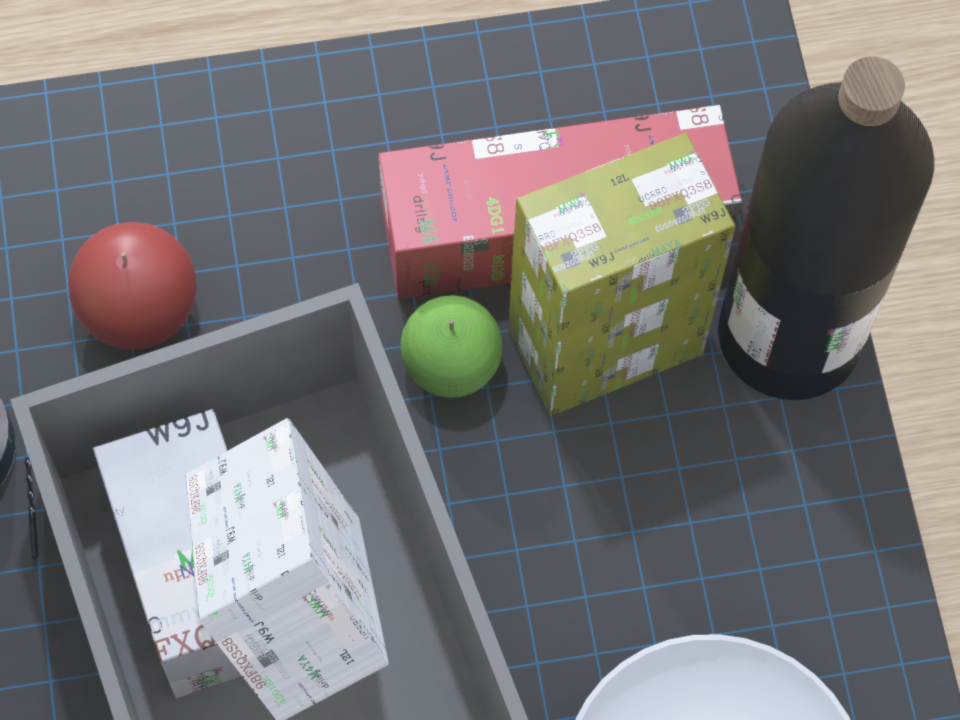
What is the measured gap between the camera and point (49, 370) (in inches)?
57.02

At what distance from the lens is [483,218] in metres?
1.413

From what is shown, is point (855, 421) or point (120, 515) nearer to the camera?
point (120, 515)

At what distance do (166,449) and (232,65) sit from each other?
0.986ft

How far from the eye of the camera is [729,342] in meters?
1.433

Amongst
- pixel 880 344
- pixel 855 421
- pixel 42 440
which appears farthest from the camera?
pixel 880 344

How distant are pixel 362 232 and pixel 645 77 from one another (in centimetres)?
20.8

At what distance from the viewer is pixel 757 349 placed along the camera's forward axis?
1.399 m

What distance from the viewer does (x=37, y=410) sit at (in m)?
1.319

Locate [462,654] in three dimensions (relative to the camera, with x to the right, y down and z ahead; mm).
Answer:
(-10, 168, 1382)

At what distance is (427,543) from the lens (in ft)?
4.481

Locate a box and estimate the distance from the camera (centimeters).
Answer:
(283,572), 116.0 centimeters

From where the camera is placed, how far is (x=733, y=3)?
1.550 meters

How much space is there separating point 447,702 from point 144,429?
235mm

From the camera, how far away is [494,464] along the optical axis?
142.9cm

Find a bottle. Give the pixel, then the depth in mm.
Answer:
[824,232], 1235 mm

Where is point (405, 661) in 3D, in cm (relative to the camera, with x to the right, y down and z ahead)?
(-4.3, 17.2, 138.0)

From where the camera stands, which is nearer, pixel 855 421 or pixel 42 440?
pixel 42 440

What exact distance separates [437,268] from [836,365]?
241 millimetres
